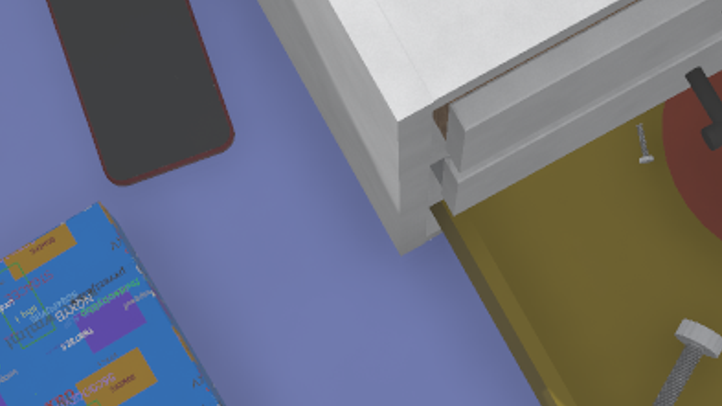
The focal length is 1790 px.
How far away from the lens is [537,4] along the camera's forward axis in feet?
2.15

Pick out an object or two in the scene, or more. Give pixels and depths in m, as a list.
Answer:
- phone [131, 41]: 0.958 m

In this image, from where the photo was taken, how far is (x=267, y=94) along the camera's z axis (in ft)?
3.15

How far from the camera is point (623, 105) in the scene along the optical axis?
2.597ft

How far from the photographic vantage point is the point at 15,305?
0.88 metres

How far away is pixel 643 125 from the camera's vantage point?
93.3 cm

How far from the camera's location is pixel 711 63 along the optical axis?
80.9 cm

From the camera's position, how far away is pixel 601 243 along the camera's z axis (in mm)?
921

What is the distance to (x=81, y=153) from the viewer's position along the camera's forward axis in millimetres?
956
